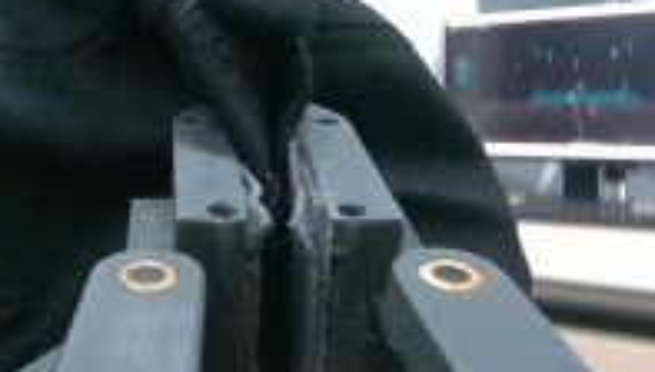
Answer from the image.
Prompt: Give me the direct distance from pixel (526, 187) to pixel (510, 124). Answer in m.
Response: Roughly 0.24 m in a straight line.

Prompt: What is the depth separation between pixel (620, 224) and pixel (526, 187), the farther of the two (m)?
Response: The gap is 0.37 m.

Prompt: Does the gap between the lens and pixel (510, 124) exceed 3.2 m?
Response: No

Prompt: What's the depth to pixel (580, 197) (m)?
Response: Roughly 1.87 m.

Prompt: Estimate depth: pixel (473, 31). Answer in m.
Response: Pixel (473, 31) sits about 1.83 m away.

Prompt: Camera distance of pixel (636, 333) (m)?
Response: It's 1.09 m away.

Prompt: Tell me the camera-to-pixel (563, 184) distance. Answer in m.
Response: Roughly 1.88 m from the viewpoint.

